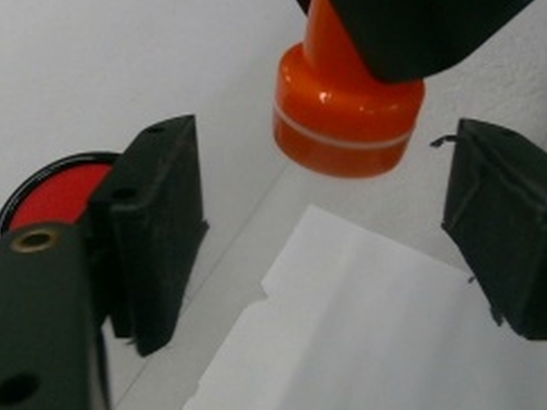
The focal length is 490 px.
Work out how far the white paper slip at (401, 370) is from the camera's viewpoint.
0.159 m
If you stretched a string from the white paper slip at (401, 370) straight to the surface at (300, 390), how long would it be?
0.034 m
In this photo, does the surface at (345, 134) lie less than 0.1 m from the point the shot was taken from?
yes
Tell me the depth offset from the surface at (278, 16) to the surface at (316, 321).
-0.093 m
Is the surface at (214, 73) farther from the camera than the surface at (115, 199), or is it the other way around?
the surface at (214, 73)
